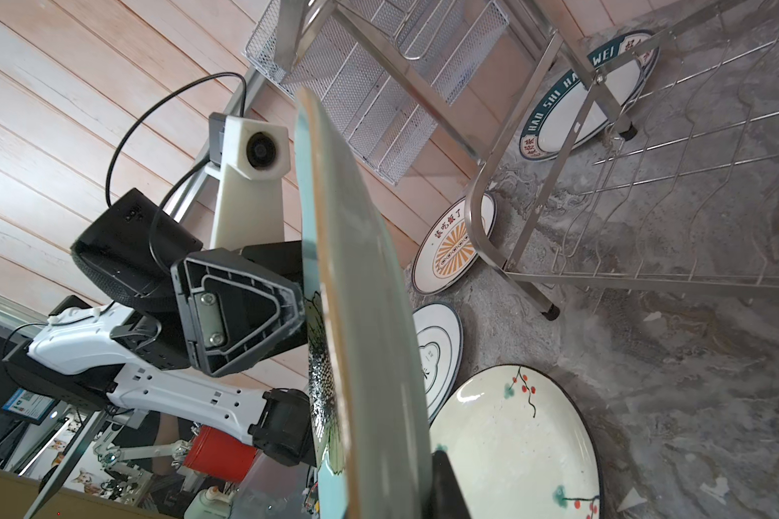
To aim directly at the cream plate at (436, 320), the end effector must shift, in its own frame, down.
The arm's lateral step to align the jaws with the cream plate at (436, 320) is 44 mm right.
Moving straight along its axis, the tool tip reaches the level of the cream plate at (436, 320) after 378 mm.
